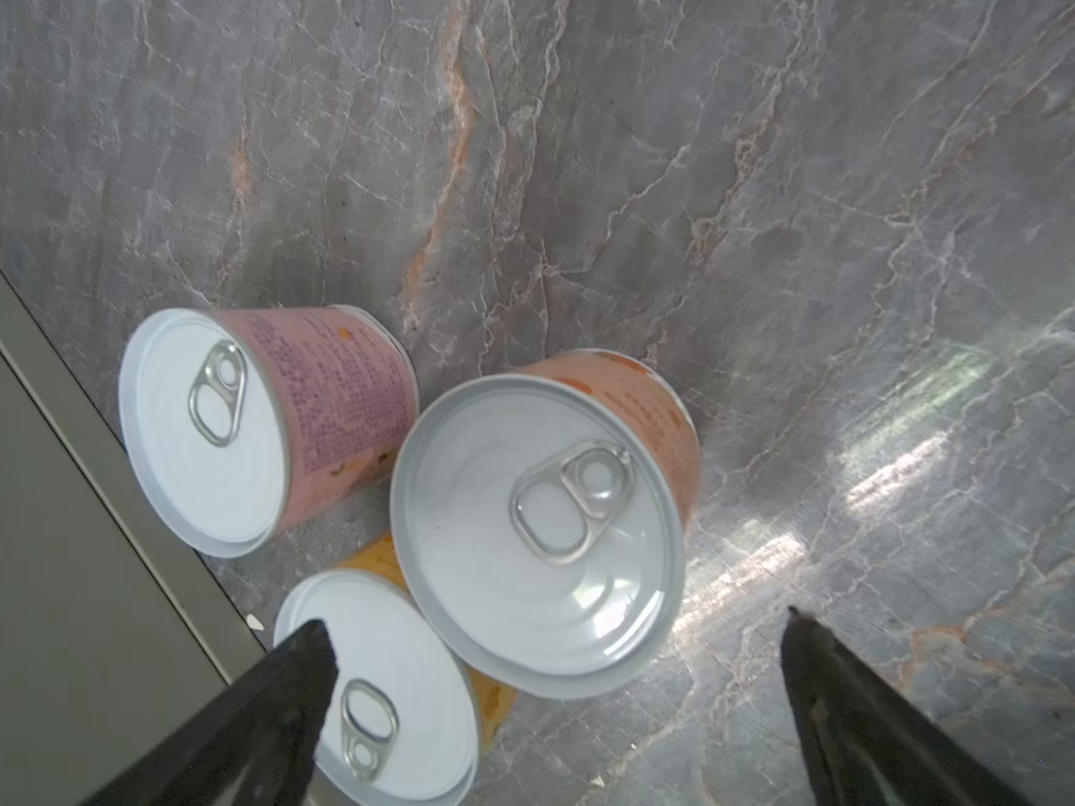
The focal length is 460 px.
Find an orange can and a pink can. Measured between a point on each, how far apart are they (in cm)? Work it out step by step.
Orange can: at (385, 697), depth ≈ 14.1 cm
Pink can: at (259, 425), depth ≈ 14.2 cm
Difference in the image plane ≈ 8.8 cm
Depth difference = 14.2 - 14.1 = 0.1 cm
Total distance = sqrt(difference in the image plane^2 + depth difference^2) = sqrt(8.8^2 + 0.1^2) = 8.8 cm
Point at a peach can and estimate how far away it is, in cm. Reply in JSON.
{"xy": [538, 522], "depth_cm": 11.6}
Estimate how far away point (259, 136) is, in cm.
19.5
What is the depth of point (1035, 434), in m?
0.12
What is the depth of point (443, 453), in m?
0.12
